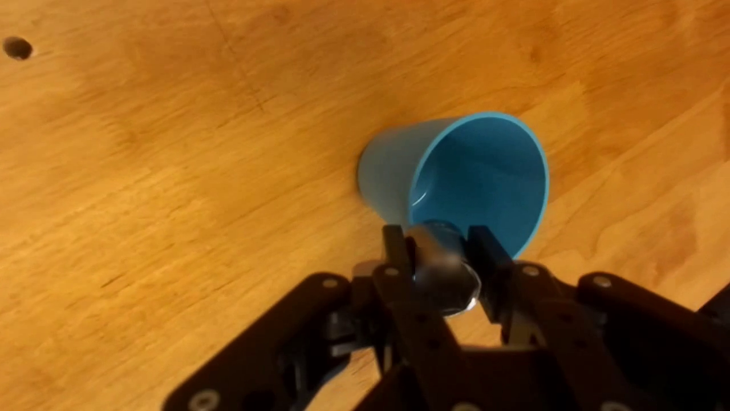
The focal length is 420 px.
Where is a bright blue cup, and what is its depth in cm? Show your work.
Pixel: (479, 170)
Edges: (357, 173), (548, 188)
Apparent size = sqrt((548 - 357)**2 + (188 - 173)**2) = 192 px
True size ~ 9.8 cm
Depth = focal length * true size / apparent size = 420 * 9.8 / 192 = 21.4 cm
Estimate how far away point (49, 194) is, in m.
0.187
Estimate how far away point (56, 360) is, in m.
0.204
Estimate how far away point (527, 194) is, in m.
0.203
